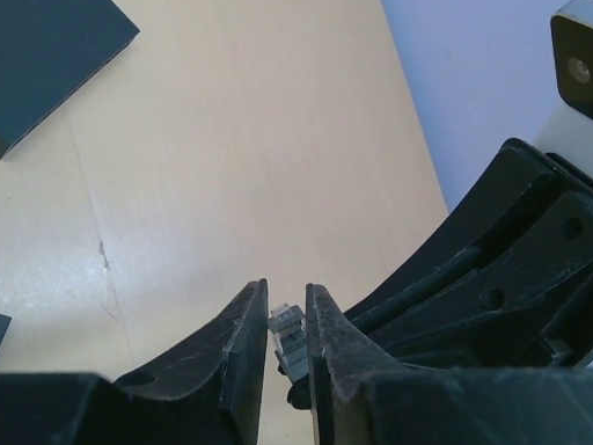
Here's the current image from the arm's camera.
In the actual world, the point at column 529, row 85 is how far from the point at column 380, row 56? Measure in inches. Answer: roughly 9.3 inches
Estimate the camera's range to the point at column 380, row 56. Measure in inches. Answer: Looks like 29.7 inches.
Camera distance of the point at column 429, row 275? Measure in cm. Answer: 16.7 centimeters from the camera.
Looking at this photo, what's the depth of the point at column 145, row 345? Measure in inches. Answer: That's 13.2 inches.
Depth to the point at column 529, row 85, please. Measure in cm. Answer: Maybe 69.0 centimeters.
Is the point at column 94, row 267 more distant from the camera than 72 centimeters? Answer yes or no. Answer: No.
